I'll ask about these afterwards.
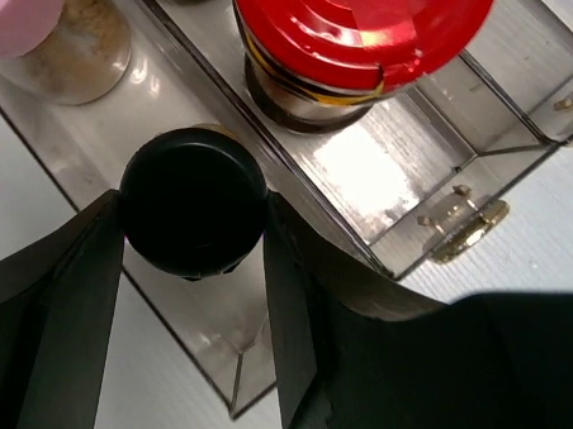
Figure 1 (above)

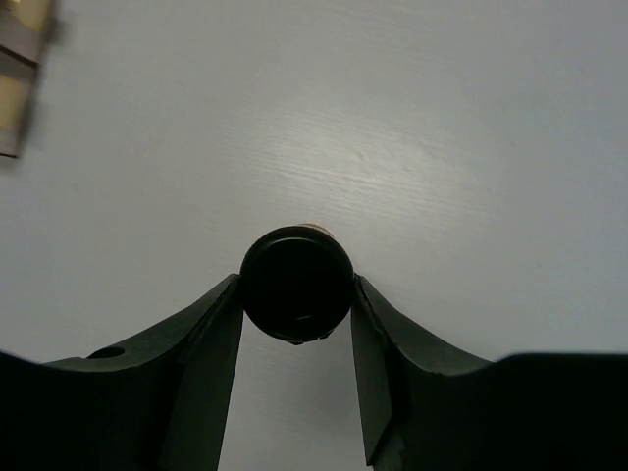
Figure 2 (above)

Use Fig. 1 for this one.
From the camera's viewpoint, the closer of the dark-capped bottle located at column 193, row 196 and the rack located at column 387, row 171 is the dark-capped bottle.
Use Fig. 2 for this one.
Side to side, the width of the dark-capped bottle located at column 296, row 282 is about 4 cm.
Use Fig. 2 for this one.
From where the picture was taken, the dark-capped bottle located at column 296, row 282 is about 13 cm away.
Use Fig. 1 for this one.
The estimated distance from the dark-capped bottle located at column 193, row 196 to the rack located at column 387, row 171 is 15 cm.
